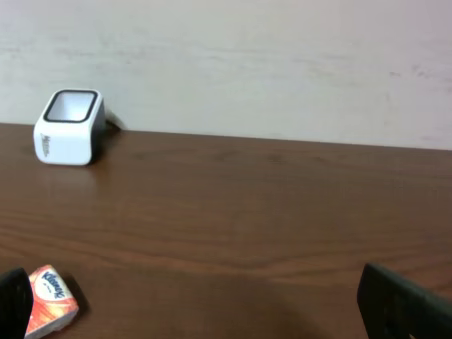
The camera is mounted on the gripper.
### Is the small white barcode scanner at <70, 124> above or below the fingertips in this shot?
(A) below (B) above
(B) above

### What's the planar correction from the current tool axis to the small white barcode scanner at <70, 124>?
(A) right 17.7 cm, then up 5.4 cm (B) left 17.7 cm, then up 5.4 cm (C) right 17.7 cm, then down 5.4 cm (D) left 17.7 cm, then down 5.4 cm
(D) left 17.7 cm, then down 5.4 cm

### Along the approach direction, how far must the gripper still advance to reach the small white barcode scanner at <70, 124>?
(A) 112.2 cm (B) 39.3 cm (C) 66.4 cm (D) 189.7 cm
(B) 39.3 cm

